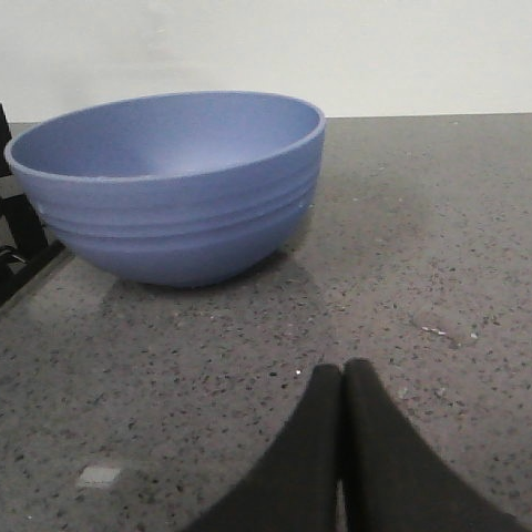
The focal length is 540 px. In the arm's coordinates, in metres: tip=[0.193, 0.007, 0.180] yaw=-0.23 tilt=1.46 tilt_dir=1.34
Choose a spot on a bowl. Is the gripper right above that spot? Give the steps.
Bowl: at (171, 183)
Going straight down, the gripper lands: below the picture
Offset right in the picture ≈ -0.065 m
Offset up in the picture ≈ 0.110 m
Picture right, in the arm's axes = (cos(yaw), sin(yaw)) = (cos(-0.23), sin(-0.23)) = (0.974, -0.228)
Picture up, in the arm's axes = (-sin(yaw), cos(yaw)) = (0.228, 0.974)
Move = offset right × picture right + offset up × picture up = -0.065 × (0.974, -0.228) + 0.110 × (0.228, 0.974) = (-0.038, 0.122) m
New position = tip + move = (0.193, 0.007) + (-0.038, 0.122) = (0.155, 0.129) m
Distance to move = √((-0.038)² + 0.122²) = 0.128 m
Lined up (within 0.02 m)? 0.128 ≥ 0.02, so no
